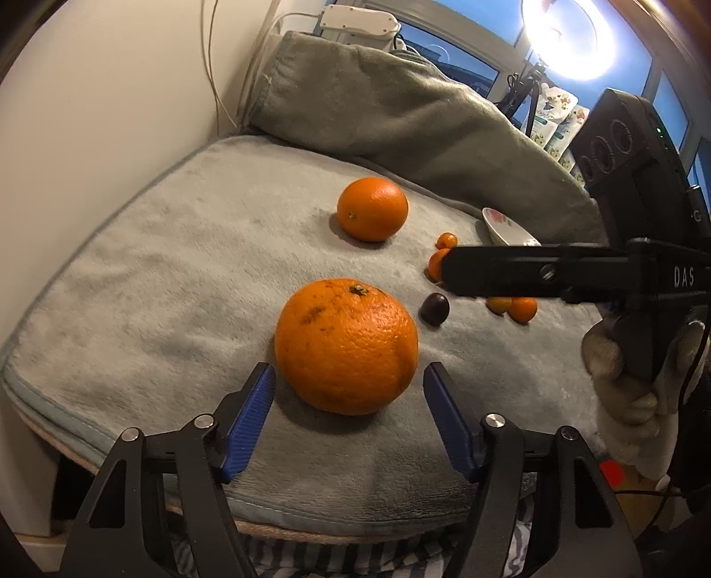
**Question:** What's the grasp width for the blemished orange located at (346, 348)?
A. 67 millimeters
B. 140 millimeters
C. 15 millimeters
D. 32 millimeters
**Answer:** A

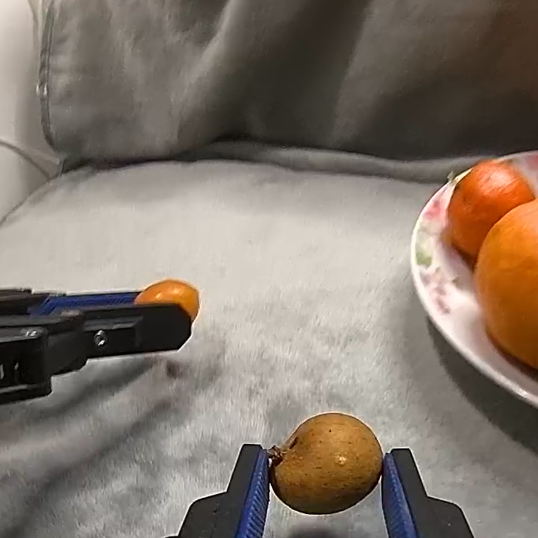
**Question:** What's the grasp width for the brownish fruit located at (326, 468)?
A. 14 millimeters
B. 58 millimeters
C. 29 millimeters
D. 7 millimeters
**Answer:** C

